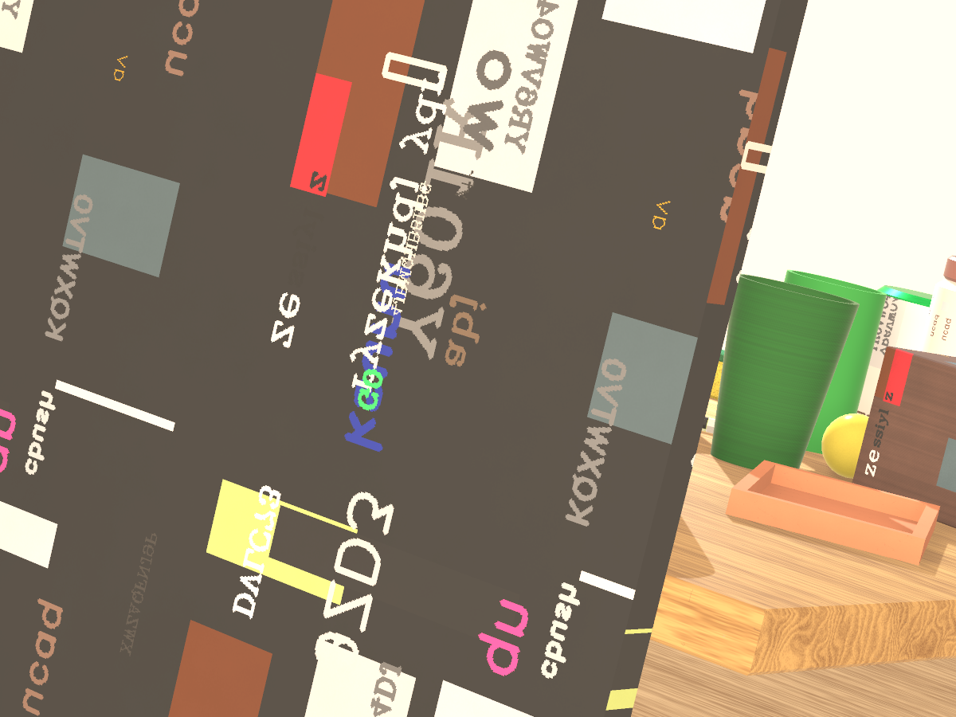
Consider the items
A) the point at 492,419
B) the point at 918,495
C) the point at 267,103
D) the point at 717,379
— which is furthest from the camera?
the point at 717,379

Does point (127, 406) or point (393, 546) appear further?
point (127, 406)

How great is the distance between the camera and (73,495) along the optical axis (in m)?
1.305

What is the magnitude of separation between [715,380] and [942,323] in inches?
10.60

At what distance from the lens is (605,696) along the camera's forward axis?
1.137m

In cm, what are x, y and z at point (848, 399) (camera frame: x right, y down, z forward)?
(23.9, 2.6, 186.7)

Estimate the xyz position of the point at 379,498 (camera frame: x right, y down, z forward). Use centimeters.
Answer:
(-4.1, 5.8, 120.5)

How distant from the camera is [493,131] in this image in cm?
118.0

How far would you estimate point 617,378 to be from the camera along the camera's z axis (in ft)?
3.741

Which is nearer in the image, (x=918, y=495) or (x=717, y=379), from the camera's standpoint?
(x=918, y=495)

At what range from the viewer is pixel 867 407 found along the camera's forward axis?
75.93 inches

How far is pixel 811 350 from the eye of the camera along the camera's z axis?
1.689 m

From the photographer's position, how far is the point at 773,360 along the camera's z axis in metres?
1.689

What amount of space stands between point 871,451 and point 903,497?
8.6 cm

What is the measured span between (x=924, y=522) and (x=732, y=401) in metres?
0.195

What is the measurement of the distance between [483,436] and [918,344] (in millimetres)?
791

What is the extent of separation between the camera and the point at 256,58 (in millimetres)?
1255

